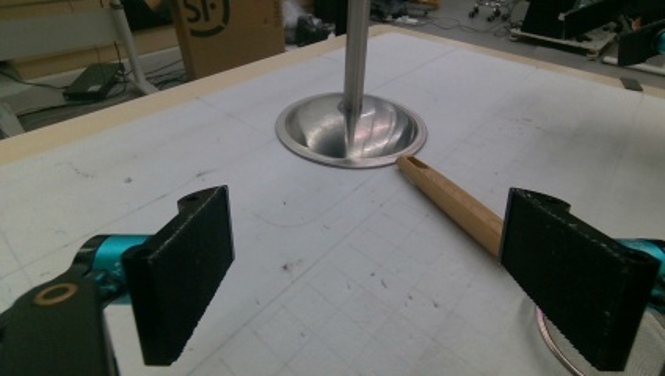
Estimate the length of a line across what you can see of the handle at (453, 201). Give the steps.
Physical size ≈ 1.9 cm
Edges: (444, 212), (463, 191)
Size in pixels = sqrt((463 - 444)^2 + (212 - 191)^2) = 28 px
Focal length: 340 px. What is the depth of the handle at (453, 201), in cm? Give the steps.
Depth = focal length * physical size / size in pixels = 340 * 1.9 / 28 = 23.1 cm
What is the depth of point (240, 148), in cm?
30.3
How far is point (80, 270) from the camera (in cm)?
7.0
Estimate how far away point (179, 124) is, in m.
0.332
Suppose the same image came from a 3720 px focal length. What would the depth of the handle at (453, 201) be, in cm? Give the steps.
Depth = focal length * physical size / size in pixels = 3720 * 1.9 / 28 = 252.4 cm
